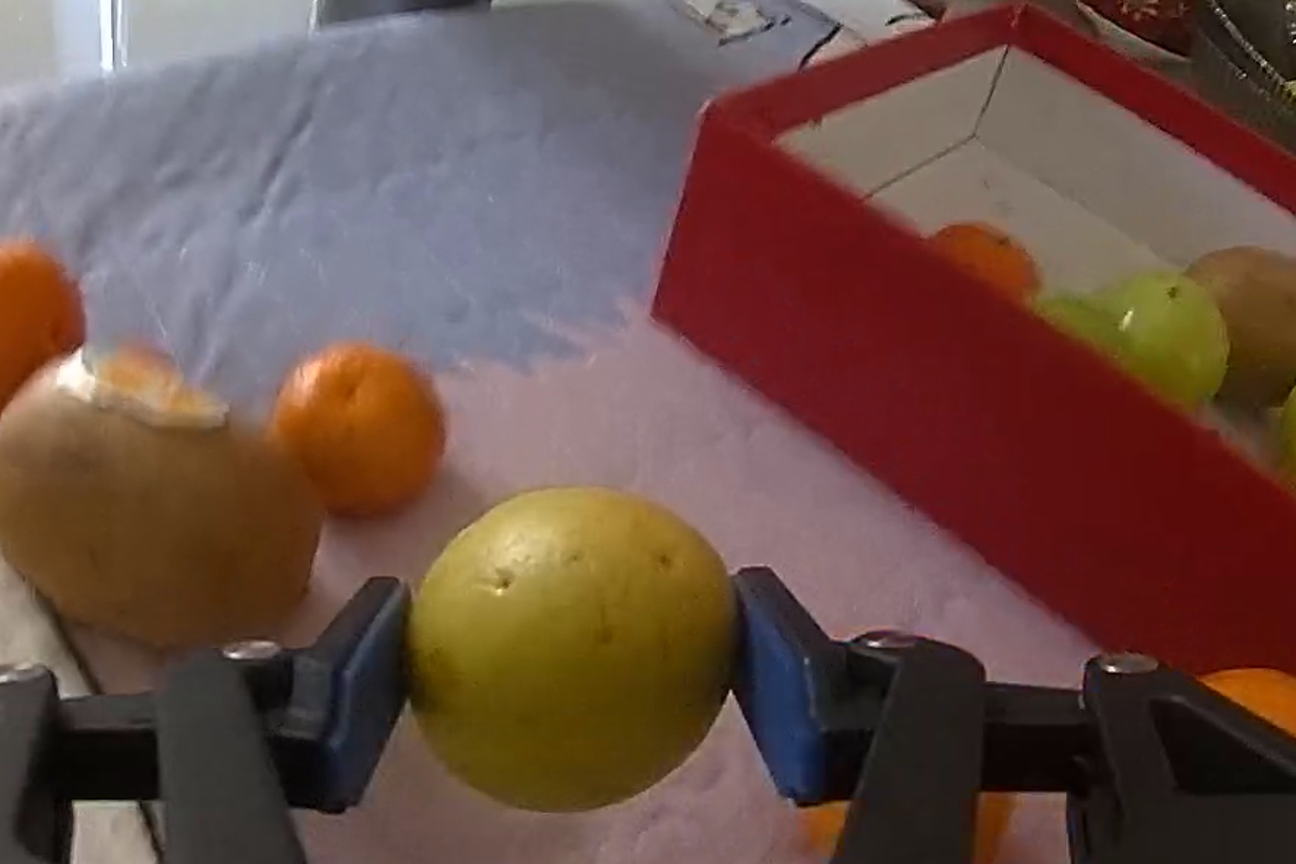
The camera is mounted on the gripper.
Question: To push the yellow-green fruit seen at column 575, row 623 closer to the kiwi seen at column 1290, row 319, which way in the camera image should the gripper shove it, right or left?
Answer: right

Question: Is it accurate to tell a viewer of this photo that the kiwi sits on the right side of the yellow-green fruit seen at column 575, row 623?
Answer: yes

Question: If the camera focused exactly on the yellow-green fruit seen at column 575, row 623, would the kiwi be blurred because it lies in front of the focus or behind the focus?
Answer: behind the focus

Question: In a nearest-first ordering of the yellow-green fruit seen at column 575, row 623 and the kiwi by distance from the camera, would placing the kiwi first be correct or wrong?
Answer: wrong

